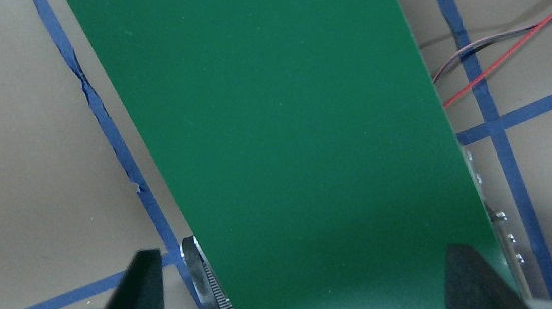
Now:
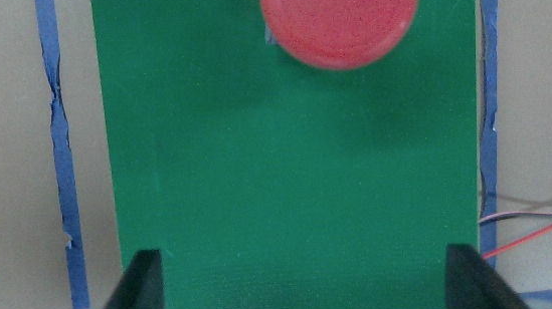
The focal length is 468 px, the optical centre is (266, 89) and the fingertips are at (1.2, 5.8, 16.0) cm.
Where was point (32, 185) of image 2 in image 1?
[94, 154]
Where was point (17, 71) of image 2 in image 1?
[49, 73]
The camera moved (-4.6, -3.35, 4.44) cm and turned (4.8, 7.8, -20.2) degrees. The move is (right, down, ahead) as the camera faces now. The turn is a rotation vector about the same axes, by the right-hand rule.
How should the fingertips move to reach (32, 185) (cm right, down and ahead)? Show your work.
In image 1: (94, 154)
Lens distortion: small
With the camera's turn undone = (94, 154) rotated by (-4.8, -7.8, 20.2) degrees = (-4, 119)
Parallax in y = 119 - 185 = -66 px
Pixels from centre = 119 - 89 = 30 px
Depth = (focal length · move down - pixels from centre · move ahead) / parallax = (468 · (-3.35) - 30 · 4.44) / (-66) = (-1567.8 - 133.2) / (-66) = -1701 / (-66) = 25.8 cm
Right of the camera = (x - centre x) · depth / focal length = (32 - 266) · 25.8 / 468 = -12.9 cm
Down from the camera = (y - centre y) · depth / focal length = (185 - 89) · 25.8 / 468 = 5.3 cm
From the fingertips = (right, down, depth) - fingertips = (-12.9, 5.3, 25.8) - (1.2, 5.8, 16.0) = (-14.1, -0.5, 9.8) cm
If I closed now, would that point be between the fingertips? no
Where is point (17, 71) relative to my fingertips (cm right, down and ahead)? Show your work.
In image 1: (49, 73)
Lens distortion: small
With the camera's turn undone = (49, 73) rotated by (-4.8, -7.8, 20.2) degrees = (-17, 21)
Parallax in y = 21 - 71 = -50 px
Pixels from centre = 21 - 89 = -68 px
Depth = (focal length · move down - pixels from centre · move ahead) / parallax = (468 · (-3.35) - (-68) · 4.44) / (-50) = (-1567.8 - (-301.92)) / (-50) = -1265.88 / (-50) = 25.3 cm
Right of the camera = (x - centre x) · depth / focal length = (17 - 266) · 25.3 / 468 = -13.5 cm
Down from the camera = (y - centre y) · depth / focal length = (71 - 89) · 25.3 / 468 = -1.0 cm
From the fingertips = (right, down, depth) - fingertips = (-13.5, -1.0, 25.3) - (1.2, 5.8, 16.0) = (-14.7, -6.8, 9.3) cm
If I closed now, would that point be between the fingertips? no
